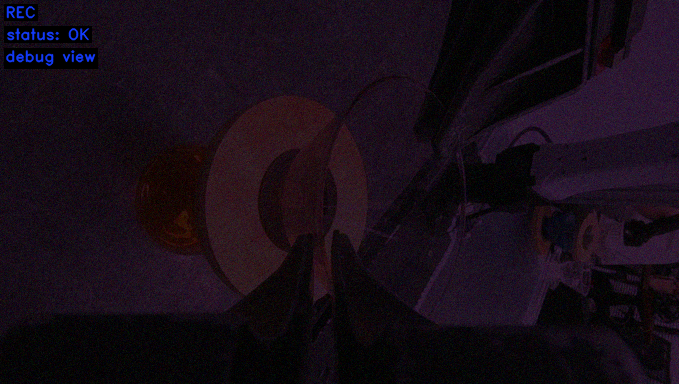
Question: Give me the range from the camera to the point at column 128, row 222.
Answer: 29.0 centimetres

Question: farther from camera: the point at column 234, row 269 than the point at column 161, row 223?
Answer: no

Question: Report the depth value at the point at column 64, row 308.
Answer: 26.0 centimetres

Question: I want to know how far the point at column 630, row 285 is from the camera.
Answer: 346.6 centimetres

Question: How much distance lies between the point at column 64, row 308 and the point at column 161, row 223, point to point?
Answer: 8.3 centimetres

